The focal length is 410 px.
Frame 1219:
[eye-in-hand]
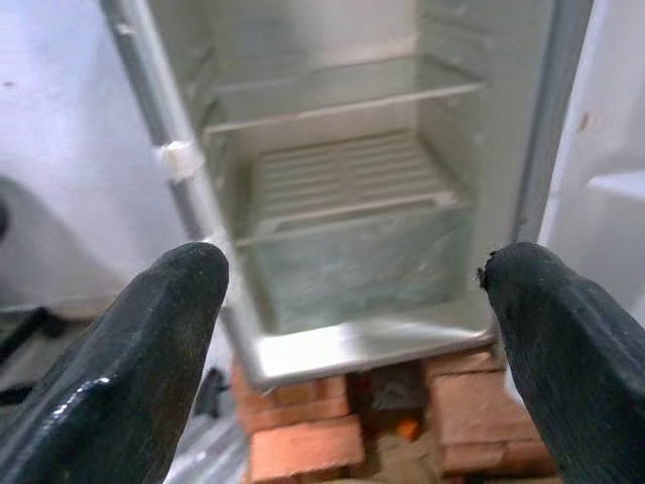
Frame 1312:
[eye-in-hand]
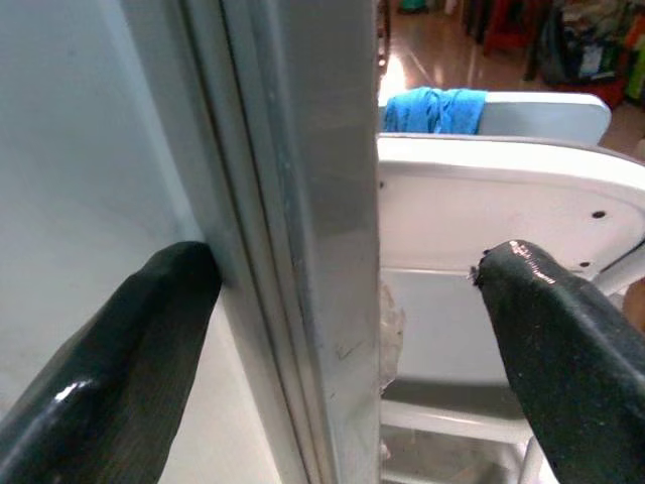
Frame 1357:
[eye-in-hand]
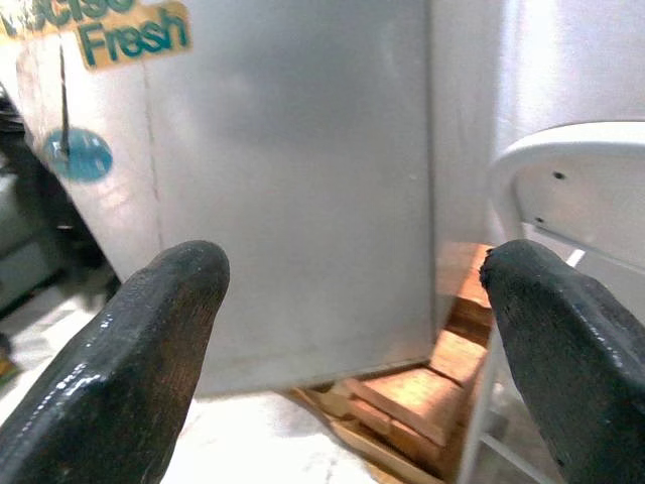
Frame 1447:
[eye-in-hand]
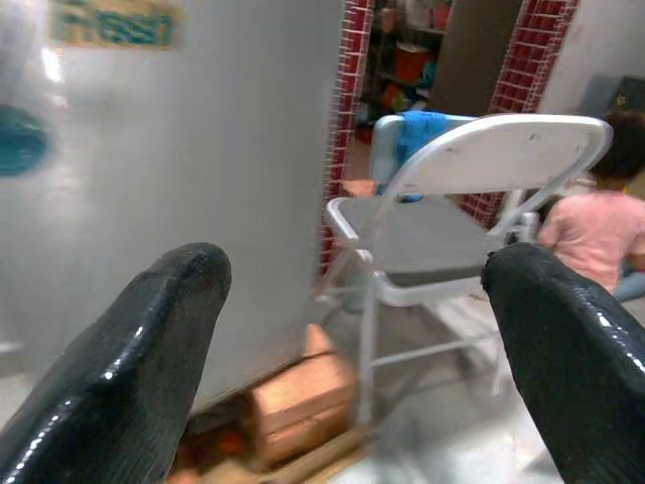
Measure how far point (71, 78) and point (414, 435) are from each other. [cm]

93.3

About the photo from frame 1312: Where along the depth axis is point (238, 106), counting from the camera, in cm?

6.7

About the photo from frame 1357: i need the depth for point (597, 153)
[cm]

25.2

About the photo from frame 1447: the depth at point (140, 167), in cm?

45.5

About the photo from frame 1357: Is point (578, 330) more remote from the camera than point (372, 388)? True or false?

false

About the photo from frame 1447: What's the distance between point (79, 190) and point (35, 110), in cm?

8.7

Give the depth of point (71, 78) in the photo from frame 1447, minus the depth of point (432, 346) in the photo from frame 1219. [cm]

-32.7

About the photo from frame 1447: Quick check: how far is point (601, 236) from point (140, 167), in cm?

122.9

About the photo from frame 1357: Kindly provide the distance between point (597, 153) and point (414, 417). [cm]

55.5

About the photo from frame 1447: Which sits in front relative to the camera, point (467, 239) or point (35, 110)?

point (35, 110)

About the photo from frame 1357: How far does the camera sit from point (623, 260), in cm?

32.7

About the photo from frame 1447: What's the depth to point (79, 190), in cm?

42.7

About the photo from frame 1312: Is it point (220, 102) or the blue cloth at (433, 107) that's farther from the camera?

blue cloth at (433, 107)

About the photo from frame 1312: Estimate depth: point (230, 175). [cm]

7.4

